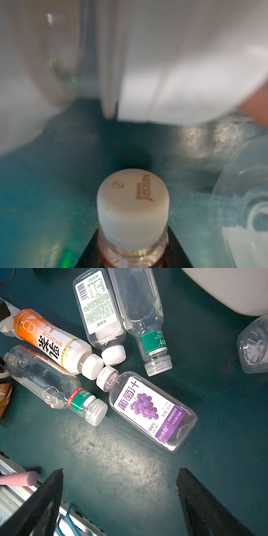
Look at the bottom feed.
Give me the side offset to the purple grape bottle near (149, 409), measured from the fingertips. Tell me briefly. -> Estimate: 2.0 in to the right.
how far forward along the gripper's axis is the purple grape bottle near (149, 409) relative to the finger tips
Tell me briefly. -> 4.8 in forward.
